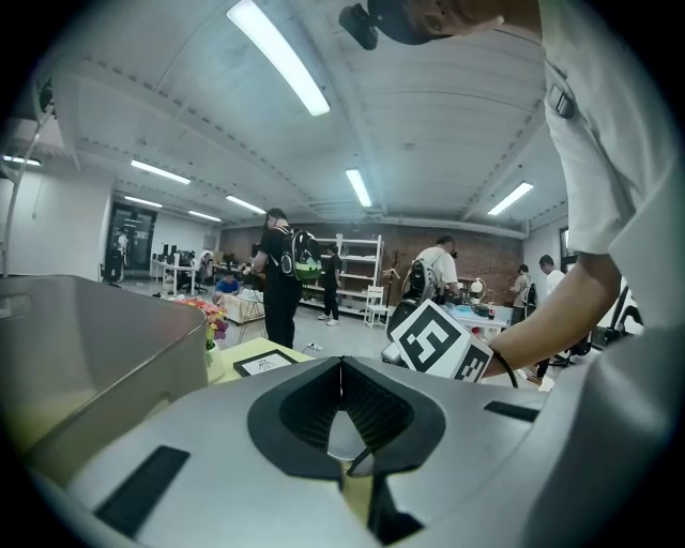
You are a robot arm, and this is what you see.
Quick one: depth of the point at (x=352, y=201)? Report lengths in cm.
394.6 cm from the camera.

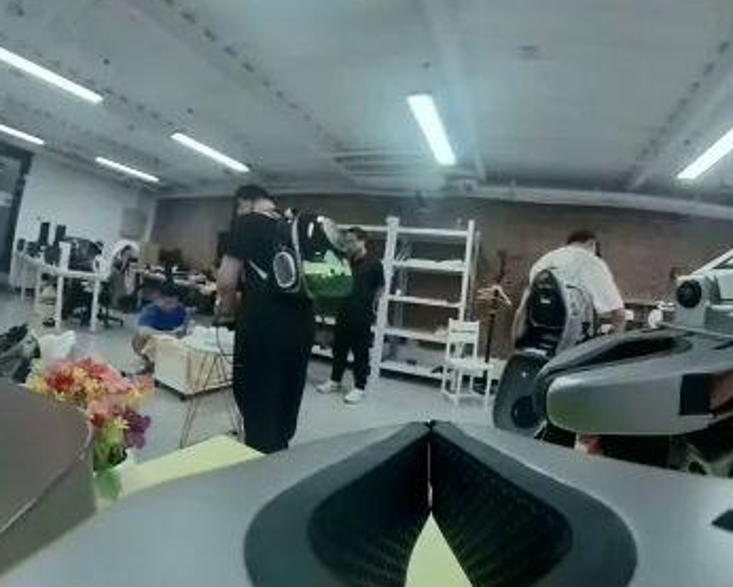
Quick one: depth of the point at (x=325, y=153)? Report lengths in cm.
414.6 cm from the camera.

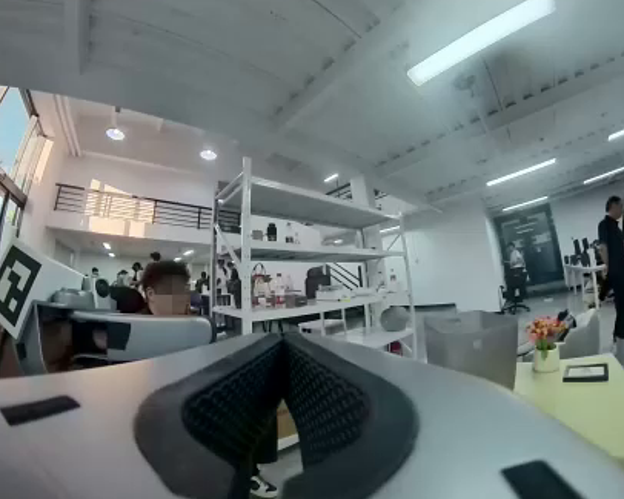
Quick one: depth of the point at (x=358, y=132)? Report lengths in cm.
278.6 cm from the camera.

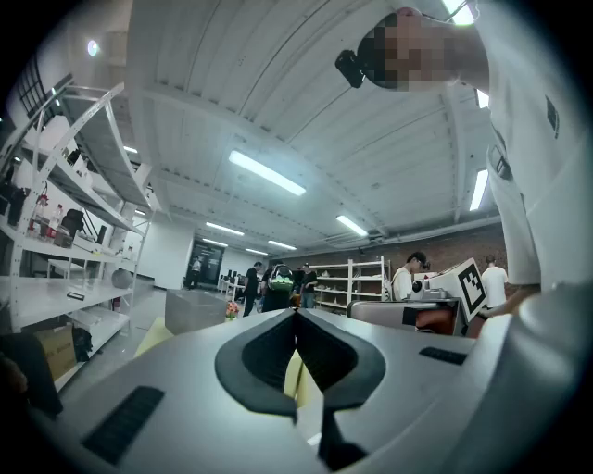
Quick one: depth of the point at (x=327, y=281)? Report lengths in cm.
529.3 cm from the camera.

